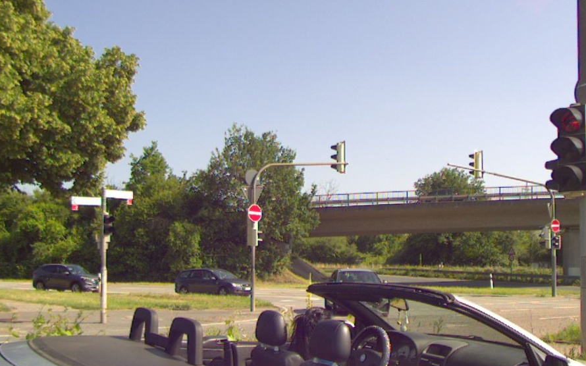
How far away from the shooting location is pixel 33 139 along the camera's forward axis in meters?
19.4

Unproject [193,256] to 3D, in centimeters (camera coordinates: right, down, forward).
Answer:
(-733, 522, 4713)

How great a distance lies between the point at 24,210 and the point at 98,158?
3376 cm

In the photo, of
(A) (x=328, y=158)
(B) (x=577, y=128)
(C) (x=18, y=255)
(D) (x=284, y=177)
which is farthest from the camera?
(C) (x=18, y=255)

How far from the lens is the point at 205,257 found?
4779 cm

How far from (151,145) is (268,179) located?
12.4 metres

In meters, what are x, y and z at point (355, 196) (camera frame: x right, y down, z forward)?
(5.31, 1.20, 56.60)

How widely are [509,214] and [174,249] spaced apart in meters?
29.0

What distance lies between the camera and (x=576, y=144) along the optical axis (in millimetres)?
8841

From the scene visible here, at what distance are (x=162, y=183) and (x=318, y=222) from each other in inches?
584

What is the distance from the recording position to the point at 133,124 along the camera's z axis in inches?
904

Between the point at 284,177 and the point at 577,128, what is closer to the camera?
the point at 577,128

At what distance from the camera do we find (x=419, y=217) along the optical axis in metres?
57.6

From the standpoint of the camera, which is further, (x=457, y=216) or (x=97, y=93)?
(x=457, y=216)

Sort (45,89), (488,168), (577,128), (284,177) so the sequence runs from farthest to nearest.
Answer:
(284,177) > (488,168) > (45,89) > (577,128)

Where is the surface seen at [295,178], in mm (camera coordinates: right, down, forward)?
(168, -321, 50864)

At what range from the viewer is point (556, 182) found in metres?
8.92

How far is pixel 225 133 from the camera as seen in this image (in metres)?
50.3

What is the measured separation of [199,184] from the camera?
2040 inches

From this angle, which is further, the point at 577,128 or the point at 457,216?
the point at 457,216

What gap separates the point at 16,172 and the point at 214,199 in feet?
98.5

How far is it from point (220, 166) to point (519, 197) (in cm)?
2431

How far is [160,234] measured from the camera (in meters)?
49.5
